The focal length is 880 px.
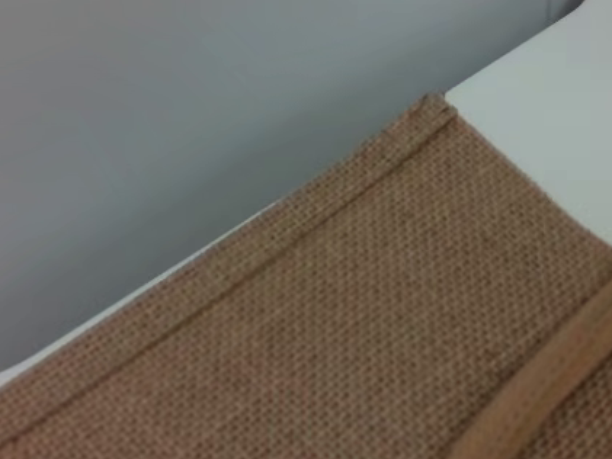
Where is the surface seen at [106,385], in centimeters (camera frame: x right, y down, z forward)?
(-5.5, 4.4, 24.2)

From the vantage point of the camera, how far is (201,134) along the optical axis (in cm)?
34.8

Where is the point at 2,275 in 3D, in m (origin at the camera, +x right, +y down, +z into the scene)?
(-0.109, 0.016, 0.314)

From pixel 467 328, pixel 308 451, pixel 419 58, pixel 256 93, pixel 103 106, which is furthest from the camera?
pixel 419 58

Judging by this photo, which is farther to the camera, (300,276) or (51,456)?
(300,276)

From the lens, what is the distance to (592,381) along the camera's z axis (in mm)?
238

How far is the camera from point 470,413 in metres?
0.23

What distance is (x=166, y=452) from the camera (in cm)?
22.7

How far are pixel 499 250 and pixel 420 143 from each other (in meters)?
0.05

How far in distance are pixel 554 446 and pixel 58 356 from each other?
135mm

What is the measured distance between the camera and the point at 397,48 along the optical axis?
1.320 ft

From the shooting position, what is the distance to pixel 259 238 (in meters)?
0.28

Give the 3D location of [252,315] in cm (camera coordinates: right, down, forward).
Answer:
(-1.6, 2.5, 25.9)

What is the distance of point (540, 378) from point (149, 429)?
103 millimetres

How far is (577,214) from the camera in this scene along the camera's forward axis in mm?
318

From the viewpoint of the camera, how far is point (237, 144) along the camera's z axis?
36.3 cm

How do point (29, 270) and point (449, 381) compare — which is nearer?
point (449, 381)

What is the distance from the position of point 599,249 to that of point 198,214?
0.530 ft

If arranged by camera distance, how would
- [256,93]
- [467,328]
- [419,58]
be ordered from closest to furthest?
[467,328]
[256,93]
[419,58]

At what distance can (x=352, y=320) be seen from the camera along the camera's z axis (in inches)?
10.15

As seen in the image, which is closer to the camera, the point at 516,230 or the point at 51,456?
the point at 51,456

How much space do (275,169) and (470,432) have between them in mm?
187
